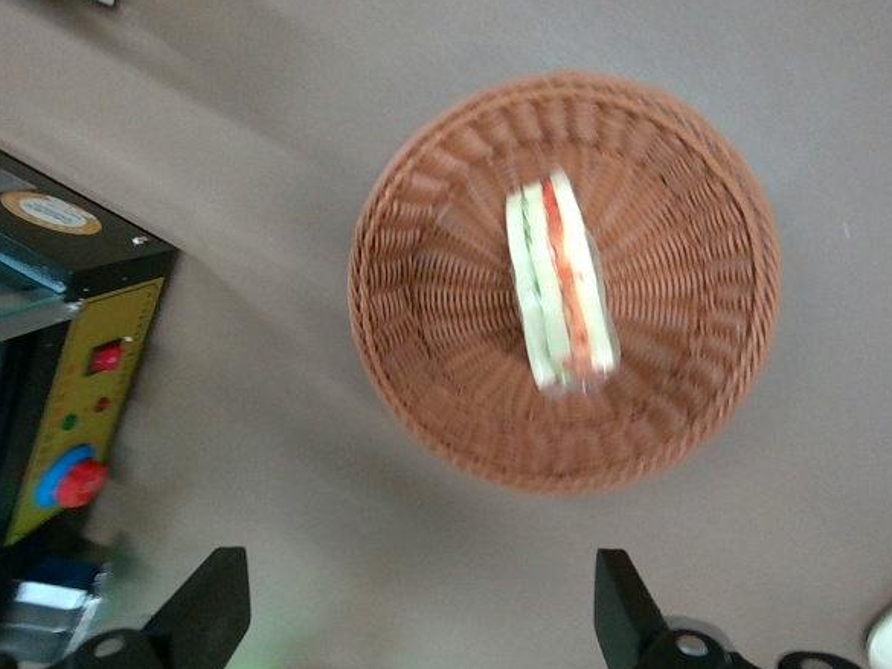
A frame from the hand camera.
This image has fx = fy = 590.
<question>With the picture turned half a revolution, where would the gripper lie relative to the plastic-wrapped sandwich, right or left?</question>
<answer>right</answer>
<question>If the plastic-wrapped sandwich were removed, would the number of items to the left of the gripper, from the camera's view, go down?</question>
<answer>no</answer>
